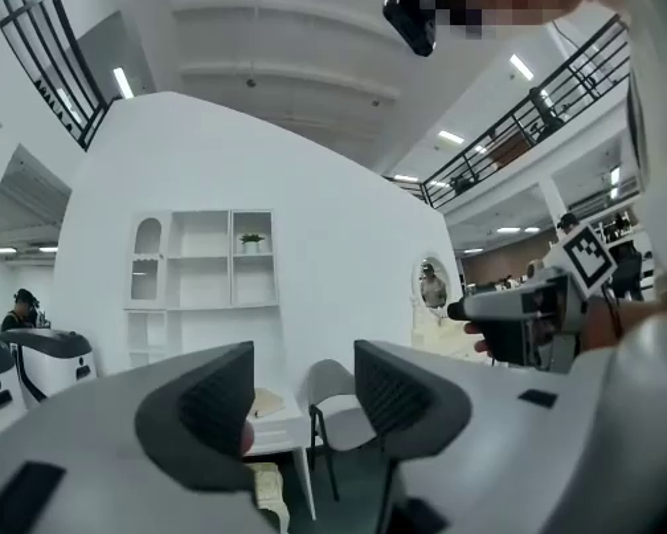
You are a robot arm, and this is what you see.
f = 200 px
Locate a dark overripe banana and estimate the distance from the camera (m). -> I can't tell, because I don't see any dark overripe banana.
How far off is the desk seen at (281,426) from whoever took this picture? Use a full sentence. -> The range from the camera to the desk seen at (281,426) is 0.77 m.
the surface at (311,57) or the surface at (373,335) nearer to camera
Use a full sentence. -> Of the surface at (311,57) and the surface at (373,335), the lower depth value goes to the surface at (373,335).
